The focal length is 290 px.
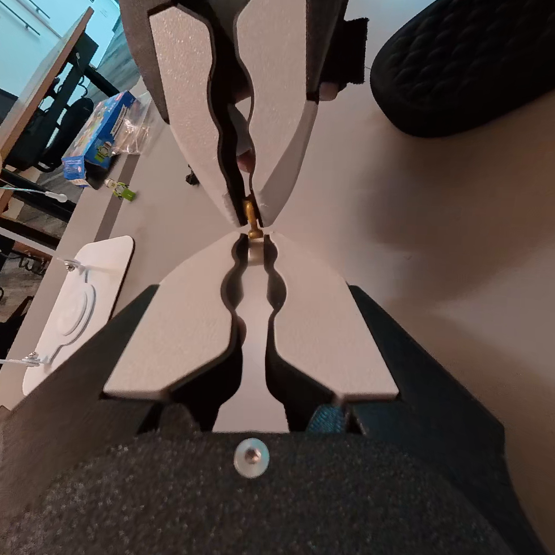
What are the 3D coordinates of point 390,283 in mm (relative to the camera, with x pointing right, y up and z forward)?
(72, -2, 195)

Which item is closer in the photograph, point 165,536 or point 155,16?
point 165,536

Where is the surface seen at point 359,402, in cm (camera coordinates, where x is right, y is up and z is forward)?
(1.7, -2.6, 6.6)

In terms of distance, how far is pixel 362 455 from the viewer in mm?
53

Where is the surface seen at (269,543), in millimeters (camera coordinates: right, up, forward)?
(-1, -36, 43)

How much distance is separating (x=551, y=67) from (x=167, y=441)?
0.26 metres

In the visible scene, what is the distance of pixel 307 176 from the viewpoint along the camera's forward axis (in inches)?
10.34

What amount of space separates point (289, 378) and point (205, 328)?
2.5 cm

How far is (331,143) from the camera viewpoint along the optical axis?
10.24 inches

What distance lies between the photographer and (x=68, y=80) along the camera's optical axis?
1.54m

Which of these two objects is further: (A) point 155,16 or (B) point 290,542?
(A) point 155,16

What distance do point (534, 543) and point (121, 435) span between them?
6.9 centimetres

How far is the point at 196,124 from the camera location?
4.66 inches

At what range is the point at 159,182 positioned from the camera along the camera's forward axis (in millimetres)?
407

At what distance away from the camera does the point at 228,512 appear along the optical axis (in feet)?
0.15

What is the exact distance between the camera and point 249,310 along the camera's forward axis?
244 millimetres

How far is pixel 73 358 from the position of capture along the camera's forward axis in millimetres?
68

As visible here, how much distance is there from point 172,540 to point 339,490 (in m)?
0.03

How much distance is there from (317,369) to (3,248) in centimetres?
175.6

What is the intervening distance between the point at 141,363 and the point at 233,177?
3.56 inches
